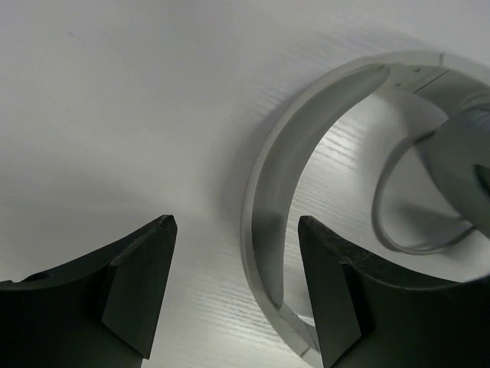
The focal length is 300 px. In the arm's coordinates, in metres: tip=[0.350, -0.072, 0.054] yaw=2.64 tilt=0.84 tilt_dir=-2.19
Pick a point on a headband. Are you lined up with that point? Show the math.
Headband: at (269, 208)
Going straight down, the gripper lands at: (229, 210)
Offset right in the image ≈ 0.021 m
Offset up in the image ≈ 0.003 m
Image right, in the arm's axes = (cos(yaw), sin(yaw)) = (cos(2.64), sin(2.64)) = (-0.877, 0.481)
Image up, in the arm's axes = (-sin(yaw), cos(yaw)) = (-0.481, -0.877)
Move = offset right · image right + offset up · image up = 0.021 · (-0.877, 0.481) + 0.003 · (-0.481, -0.877) = (-0.020, 0.007) m
Goal = tip + move = (0.350, -0.072) + (-0.020, 0.007) = (0.330, -0.065) m
Length of the move = √((-0.020)² + 0.007²) = 0.021 m
Lined up (within 0.02 m)? 0.021 ≥ 0.02, so no
